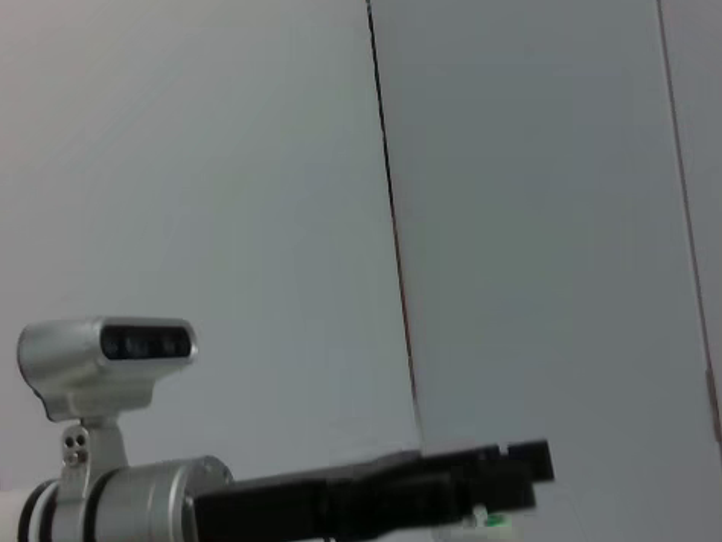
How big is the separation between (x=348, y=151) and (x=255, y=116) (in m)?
0.104

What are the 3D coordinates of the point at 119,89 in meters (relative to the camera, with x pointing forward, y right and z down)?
(0.848, -0.220, -0.166)

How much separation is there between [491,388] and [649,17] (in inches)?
14.01

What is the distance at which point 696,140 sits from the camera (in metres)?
0.596

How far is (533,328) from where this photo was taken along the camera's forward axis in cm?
76.7

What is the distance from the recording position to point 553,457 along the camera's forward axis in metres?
0.758

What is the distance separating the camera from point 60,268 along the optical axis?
815 millimetres

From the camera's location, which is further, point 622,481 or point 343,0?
point 343,0

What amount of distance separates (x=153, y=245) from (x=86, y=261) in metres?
0.060

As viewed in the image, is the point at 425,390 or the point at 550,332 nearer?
the point at 550,332

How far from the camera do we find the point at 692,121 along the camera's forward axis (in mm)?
599

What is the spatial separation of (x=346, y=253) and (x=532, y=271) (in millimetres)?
236

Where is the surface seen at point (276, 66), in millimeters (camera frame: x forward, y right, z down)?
(916, -84, -204)

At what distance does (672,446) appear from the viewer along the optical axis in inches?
25.31

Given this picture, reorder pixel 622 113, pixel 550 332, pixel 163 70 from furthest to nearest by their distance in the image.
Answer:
pixel 163 70
pixel 550 332
pixel 622 113

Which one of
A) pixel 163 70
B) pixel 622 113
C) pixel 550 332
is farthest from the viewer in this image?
pixel 163 70

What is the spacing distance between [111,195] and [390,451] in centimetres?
37.3

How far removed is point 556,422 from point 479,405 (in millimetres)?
110

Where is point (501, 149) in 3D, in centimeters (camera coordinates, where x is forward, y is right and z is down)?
(78.3, 12.0, -10.4)

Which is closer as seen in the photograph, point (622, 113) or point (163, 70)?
point (622, 113)

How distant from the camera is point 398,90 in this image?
3.044 ft

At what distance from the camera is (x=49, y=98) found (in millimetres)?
821

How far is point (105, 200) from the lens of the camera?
2.743ft
